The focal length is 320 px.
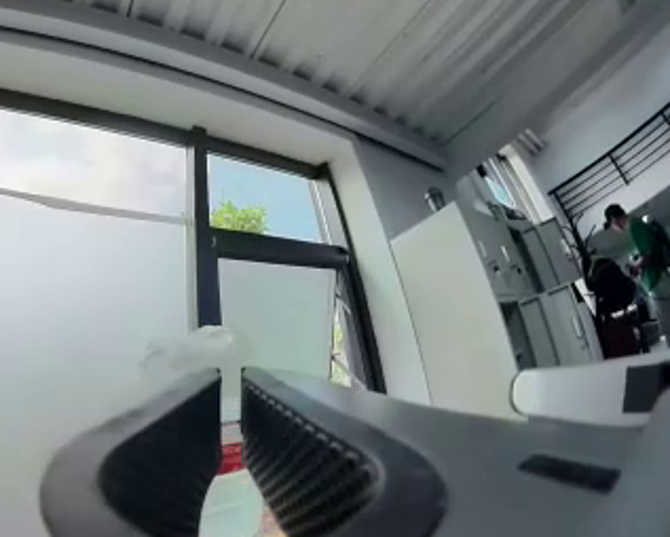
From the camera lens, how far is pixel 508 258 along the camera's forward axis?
1.577m

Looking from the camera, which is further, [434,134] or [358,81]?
[434,134]

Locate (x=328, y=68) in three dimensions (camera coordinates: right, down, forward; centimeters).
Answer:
(2.5, -114.6, 166.3)

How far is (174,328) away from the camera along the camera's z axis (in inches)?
44.21

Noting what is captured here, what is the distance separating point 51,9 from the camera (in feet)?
2.273

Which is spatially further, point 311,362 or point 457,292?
point 311,362

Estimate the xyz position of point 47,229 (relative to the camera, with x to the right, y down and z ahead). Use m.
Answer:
(-1.061, -0.112, 0.866)

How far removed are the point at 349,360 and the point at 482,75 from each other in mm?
2067

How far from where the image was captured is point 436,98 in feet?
7.026

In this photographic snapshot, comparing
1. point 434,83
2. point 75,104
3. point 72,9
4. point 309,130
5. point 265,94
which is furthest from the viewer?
point 434,83

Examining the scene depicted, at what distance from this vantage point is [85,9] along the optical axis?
2.652ft

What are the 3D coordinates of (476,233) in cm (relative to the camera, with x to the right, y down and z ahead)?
(61.5, -13.5, 141.4)

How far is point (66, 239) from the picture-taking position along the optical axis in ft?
2.993

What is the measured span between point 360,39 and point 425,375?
1720mm

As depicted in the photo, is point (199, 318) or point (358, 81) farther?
point (358, 81)

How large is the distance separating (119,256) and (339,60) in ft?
5.195

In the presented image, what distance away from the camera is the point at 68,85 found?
3.038ft

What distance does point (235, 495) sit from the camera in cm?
51.3

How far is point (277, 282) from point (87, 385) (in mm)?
962

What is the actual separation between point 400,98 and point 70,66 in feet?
6.552

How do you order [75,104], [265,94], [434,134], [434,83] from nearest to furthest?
[75,104] < [265,94] < [434,83] < [434,134]

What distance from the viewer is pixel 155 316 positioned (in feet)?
3.559

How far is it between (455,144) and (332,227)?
4.877 ft
